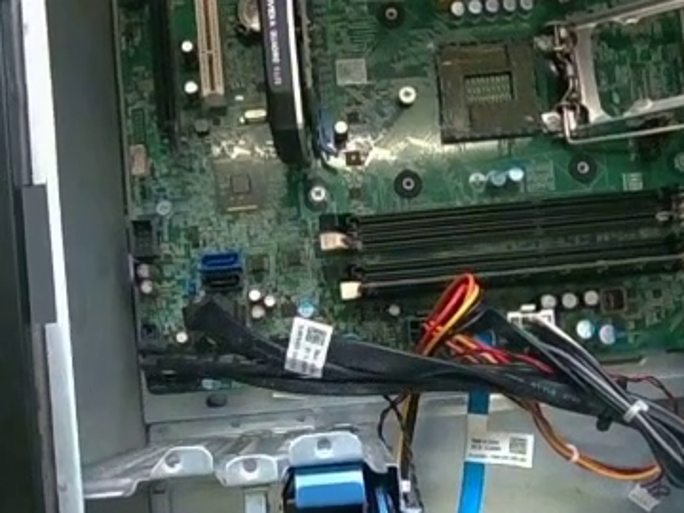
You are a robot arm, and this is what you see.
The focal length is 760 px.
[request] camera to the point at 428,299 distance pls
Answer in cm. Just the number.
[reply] 31.8
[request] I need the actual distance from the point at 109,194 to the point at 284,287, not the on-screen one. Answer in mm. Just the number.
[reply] 80
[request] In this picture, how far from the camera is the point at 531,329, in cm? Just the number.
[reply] 28.9
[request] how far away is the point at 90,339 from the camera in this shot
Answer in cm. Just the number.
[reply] 24.6
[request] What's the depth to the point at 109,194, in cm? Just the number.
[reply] 29.8
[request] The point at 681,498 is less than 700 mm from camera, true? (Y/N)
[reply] Y
